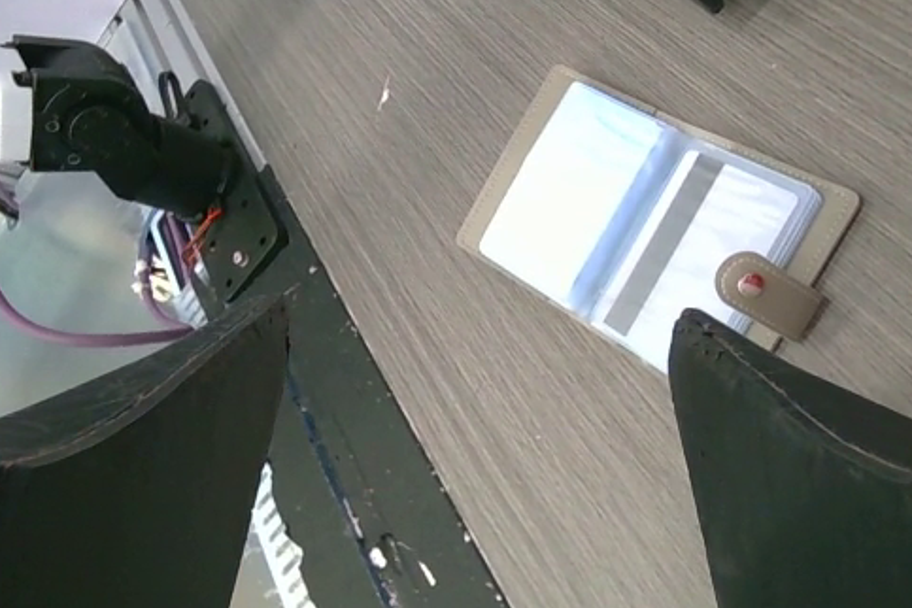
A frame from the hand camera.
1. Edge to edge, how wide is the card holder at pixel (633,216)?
10.2 cm
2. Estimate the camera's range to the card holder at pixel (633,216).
32.9 cm
